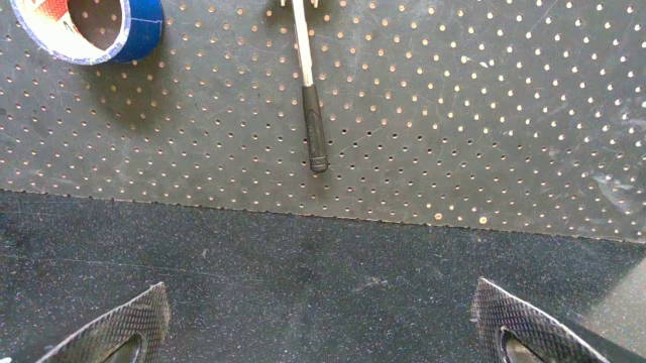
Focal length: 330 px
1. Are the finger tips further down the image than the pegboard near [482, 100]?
yes
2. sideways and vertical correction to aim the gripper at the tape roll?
left by 9 inches, then up by 3 inches
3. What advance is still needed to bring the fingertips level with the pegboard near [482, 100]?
10 inches
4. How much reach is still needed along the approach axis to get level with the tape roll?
9 inches
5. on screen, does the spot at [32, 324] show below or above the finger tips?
below
